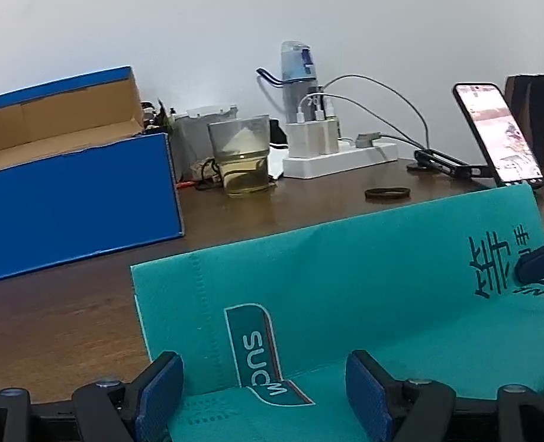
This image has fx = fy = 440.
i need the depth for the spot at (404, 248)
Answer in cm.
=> 18.5 cm
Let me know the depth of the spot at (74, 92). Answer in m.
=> 0.707 m
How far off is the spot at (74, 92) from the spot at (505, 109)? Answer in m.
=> 0.684 m
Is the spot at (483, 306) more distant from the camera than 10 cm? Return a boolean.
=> true
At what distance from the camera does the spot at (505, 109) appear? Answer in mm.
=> 493 mm
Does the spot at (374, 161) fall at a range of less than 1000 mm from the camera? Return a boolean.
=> true
